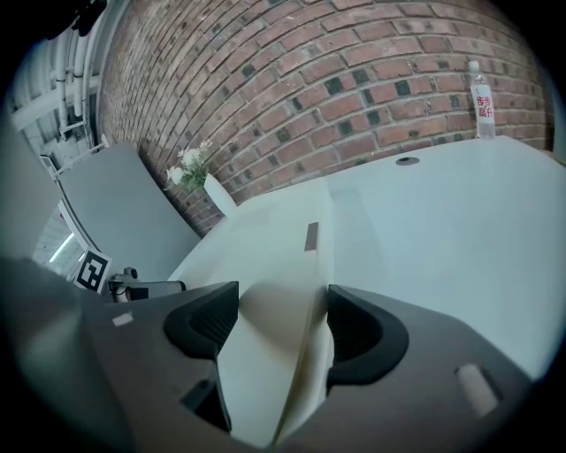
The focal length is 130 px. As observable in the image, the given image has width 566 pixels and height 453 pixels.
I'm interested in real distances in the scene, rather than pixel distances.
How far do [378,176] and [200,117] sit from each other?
62.7 cm

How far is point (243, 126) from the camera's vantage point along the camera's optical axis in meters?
0.381

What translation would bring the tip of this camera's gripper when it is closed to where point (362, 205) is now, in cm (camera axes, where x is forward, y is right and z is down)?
(12.2, 15.7, -8.3)

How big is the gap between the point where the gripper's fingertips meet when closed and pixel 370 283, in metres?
0.108

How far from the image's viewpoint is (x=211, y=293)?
0.062 metres

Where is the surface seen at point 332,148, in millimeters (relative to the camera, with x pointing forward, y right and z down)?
(355, 148, -219)

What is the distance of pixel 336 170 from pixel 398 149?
201mm

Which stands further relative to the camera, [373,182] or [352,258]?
[373,182]

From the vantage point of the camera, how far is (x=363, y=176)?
29.6 cm

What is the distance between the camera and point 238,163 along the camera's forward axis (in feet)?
1.572

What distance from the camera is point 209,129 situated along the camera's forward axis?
416 millimetres

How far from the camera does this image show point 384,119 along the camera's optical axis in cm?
25.3

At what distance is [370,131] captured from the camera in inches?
11.33

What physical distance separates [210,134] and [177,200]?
596mm

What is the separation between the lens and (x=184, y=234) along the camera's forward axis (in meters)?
0.752

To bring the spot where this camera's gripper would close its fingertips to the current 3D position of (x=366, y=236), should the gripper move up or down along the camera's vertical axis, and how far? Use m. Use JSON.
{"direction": "up", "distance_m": 0.031}

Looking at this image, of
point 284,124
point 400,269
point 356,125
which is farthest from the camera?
point 284,124

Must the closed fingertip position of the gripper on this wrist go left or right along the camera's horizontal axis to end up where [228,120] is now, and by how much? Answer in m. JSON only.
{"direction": "left", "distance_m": 0.177}

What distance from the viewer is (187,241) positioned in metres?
0.759

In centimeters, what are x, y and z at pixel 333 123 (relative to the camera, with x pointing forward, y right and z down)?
(30.9, 14.4, -27.4)

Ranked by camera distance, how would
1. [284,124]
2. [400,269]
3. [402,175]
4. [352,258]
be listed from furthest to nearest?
[284,124] > [402,175] > [352,258] > [400,269]

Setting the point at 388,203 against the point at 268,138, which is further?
the point at 268,138

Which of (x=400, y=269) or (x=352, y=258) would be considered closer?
(x=400, y=269)

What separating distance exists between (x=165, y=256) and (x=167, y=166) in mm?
527

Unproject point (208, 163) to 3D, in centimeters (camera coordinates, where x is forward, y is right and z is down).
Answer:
(51.7, -32.4, -25.7)

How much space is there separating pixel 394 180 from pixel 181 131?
2.562 feet

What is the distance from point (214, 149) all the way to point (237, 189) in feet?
0.640
